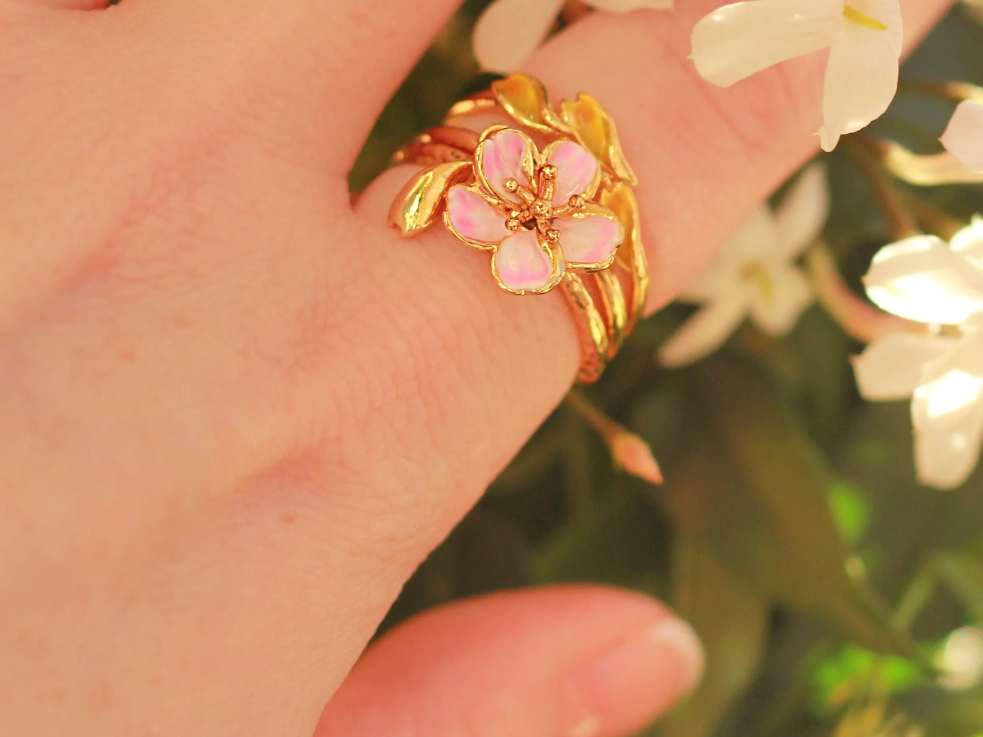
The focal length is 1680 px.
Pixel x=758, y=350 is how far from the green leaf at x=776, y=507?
about 1.7 centimetres
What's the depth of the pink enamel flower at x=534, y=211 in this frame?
about 10.7 centimetres
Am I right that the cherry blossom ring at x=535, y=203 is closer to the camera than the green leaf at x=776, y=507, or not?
yes
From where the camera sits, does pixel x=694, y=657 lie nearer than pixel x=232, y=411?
no
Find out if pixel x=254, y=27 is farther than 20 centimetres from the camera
no
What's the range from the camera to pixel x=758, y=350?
about 14.4 centimetres
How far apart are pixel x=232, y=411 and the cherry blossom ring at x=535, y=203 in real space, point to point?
about 2.3 centimetres
